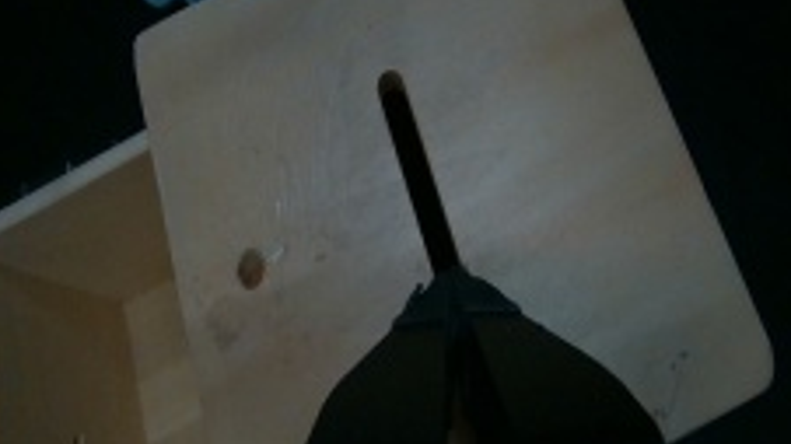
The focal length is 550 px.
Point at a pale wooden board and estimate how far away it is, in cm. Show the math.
Position in the image: (568, 180)
Opposite edges: (191, 335), (675, 123)
Apparent size = √((675 - 191)² + (335 - 123)²) = 528 px
True size ≈ 14.6 cm
Depth = focal length · true size / apparent size = 550 · 14.6 / 528 = 15.2 cm
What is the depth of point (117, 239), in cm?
21.7
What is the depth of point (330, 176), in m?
0.163
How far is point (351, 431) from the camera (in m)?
0.081
